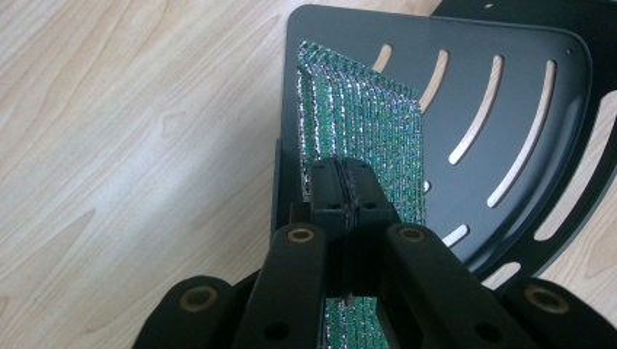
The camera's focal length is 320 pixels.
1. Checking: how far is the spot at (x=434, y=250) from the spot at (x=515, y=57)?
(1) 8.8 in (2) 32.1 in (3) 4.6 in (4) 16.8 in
1
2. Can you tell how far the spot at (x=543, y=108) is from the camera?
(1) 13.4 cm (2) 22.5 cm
2
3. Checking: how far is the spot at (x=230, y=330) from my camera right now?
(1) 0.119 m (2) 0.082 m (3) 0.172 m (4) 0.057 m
4
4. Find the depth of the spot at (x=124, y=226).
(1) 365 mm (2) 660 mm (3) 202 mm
3
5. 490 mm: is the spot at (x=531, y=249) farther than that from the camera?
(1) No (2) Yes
1
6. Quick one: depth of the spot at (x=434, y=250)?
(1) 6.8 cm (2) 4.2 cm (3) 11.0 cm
1
